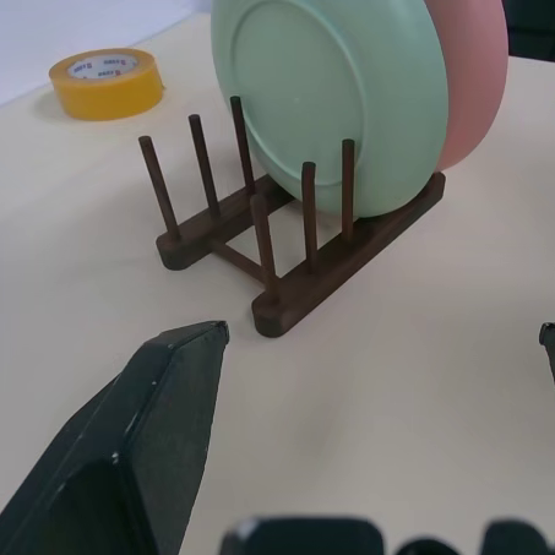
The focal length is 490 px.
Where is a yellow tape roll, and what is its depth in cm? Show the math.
Location: (109, 83)
Endpoints: (57, 93), (159, 74)
Span in the image = √((159 - 57)² + (93 - 74)²) = 104 px
True span ≈ 9.9 cm
Depth = focal length × true span / span in the image = 490 × 9.9 / 104 = 46.6 cm
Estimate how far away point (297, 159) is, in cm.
31.4
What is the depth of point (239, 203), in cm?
34.6
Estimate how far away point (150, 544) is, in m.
0.065
